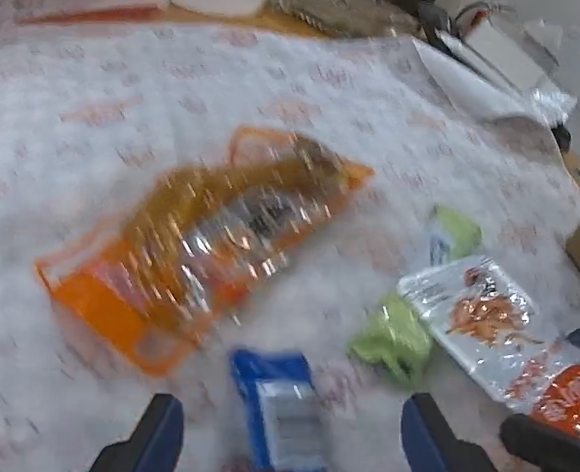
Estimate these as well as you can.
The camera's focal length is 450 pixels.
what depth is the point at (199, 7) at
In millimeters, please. About 420 millimeters
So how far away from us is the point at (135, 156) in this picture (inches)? About 8.9 inches
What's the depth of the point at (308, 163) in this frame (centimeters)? About 22.6 centimeters
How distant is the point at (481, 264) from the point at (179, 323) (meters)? About 0.155 meters
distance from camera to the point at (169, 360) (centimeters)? About 14.3 centimeters
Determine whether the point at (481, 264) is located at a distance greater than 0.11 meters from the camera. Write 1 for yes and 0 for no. 1
